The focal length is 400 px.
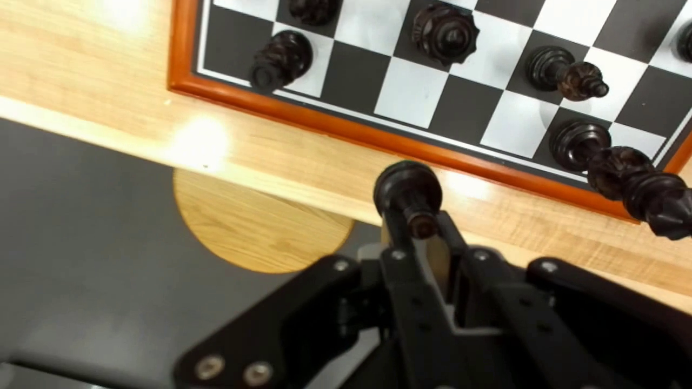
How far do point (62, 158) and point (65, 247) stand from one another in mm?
440

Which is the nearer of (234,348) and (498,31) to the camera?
(234,348)

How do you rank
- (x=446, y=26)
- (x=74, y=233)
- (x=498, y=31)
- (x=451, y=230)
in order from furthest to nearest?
1. (x=74, y=233)
2. (x=498, y=31)
3. (x=446, y=26)
4. (x=451, y=230)

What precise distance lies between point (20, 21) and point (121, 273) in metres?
1.701

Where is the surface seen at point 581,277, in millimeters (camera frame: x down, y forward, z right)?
(24, 114, 67)

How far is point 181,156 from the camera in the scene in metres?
0.322

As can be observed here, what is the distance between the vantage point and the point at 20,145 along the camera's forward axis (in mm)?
1470

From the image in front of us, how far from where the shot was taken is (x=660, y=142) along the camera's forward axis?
0.274 m

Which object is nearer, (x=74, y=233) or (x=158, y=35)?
(x=158, y=35)

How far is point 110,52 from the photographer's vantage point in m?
0.287

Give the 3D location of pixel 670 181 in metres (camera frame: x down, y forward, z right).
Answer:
(-0.007, 0.191, 0.156)

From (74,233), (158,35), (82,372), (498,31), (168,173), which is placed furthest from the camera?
(82,372)

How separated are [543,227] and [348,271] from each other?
27.1 centimetres

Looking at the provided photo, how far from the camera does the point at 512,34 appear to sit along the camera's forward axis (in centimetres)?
24.9

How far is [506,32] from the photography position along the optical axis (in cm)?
24.9

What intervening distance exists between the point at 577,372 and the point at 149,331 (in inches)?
85.20

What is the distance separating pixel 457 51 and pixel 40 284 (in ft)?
7.290

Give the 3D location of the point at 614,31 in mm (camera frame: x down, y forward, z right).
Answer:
(-102, 245, 165)

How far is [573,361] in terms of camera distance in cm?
7.5

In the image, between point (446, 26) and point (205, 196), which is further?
point (205, 196)

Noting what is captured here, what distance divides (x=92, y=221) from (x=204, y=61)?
1.651 meters

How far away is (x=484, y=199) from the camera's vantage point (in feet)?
1.058

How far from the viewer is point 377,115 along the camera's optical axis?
27.8 cm
